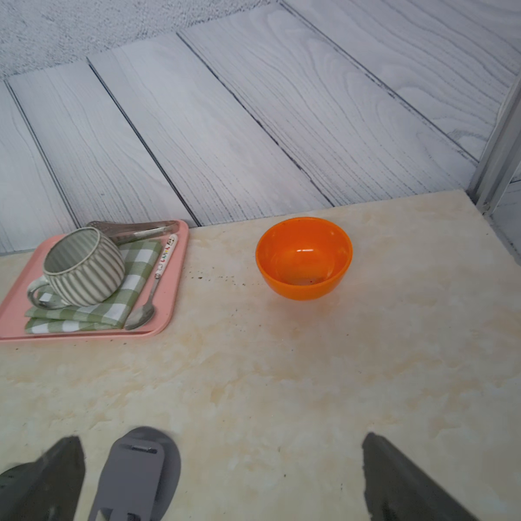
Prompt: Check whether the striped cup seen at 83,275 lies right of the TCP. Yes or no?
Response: no

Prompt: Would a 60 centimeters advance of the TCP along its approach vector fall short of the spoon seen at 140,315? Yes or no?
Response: no

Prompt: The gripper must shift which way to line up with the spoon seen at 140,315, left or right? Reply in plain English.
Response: To grasp the spoon seen at 140,315, the jaws have to slide left.

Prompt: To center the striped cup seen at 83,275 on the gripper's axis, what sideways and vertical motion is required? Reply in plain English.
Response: To center the striped cup seen at 83,275 on the tool axis, the gripper moves 0.183 meters to the left and 0.079 meters down.

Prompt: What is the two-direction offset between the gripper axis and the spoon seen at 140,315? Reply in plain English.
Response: The in-plane displacement from the gripper axis to the spoon seen at 140,315 amounts to 0.113 meters to the left and 0.130 meters down.

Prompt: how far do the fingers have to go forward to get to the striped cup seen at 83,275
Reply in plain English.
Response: The striped cup seen at 83,275 lies ahead of the gripper tips, along the gripper axis, by 0.272 meters.

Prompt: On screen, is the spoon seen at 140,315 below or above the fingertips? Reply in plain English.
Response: In the picture, the spoon seen at 140,315 is above the fingertips.

